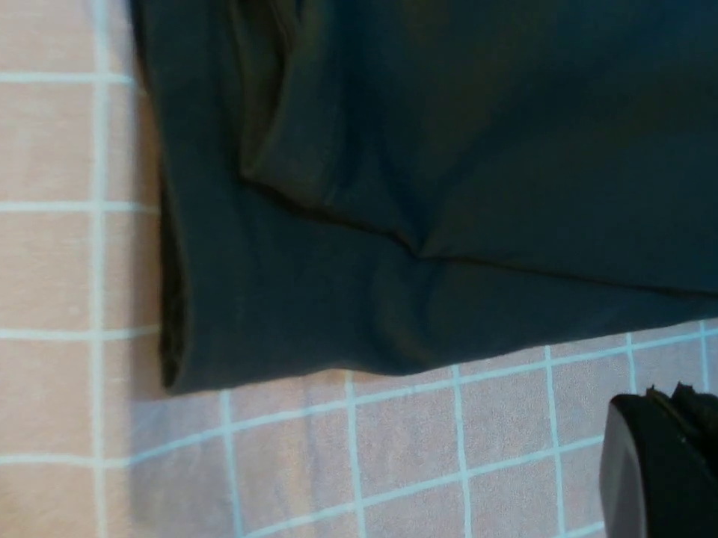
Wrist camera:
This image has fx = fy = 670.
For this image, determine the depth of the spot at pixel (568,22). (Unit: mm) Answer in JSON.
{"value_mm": 281}
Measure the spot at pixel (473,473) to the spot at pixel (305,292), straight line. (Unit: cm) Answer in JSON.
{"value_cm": 11.4}
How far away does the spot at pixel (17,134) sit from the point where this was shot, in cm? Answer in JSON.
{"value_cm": 22.3}
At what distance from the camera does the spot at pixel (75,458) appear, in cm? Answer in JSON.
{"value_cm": 22.9}
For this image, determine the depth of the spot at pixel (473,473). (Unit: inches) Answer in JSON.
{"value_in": 11.2}
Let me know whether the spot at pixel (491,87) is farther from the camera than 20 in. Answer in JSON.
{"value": false}
